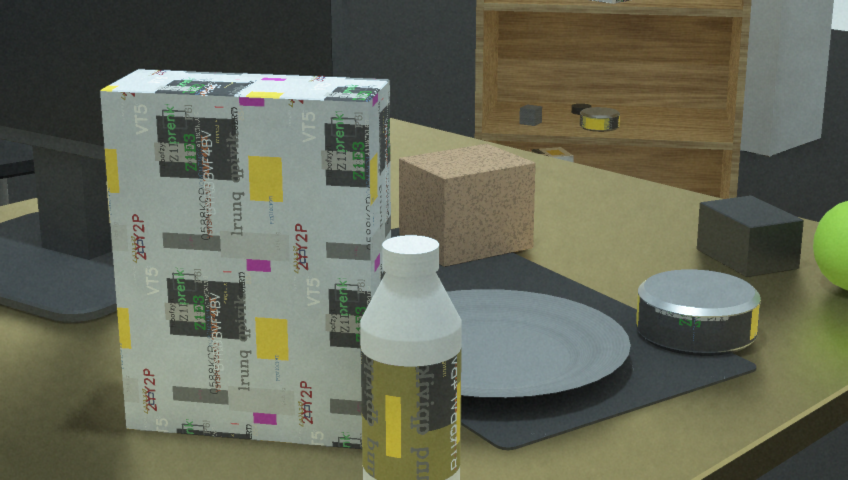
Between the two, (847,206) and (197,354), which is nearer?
(197,354)

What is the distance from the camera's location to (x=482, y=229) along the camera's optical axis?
112.6 centimetres

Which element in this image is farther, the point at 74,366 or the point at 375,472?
the point at 74,366

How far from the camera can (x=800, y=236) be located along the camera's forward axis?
43.61 inches

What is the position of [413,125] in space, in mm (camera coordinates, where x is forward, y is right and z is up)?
(1566, -12, 130)

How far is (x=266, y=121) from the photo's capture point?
76.7 cm

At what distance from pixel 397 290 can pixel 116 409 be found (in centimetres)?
24.6

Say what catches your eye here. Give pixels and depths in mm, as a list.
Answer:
- plate [533,343]: 959 mm

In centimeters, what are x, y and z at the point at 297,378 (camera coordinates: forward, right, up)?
(81.5, -7.5, -8.2)

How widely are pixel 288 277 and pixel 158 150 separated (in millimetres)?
103

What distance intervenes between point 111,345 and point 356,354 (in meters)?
0.247

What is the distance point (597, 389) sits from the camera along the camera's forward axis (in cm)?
89.8

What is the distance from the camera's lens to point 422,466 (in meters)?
0.747

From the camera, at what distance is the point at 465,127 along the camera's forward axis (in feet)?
13.568

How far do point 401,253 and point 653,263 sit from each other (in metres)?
0.456

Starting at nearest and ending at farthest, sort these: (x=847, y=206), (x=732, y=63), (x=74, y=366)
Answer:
(x=74, y=366)
(x=847, y=206)
(x=732, y=63)

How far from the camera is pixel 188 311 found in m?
0.814

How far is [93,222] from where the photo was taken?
110.6 centimetres
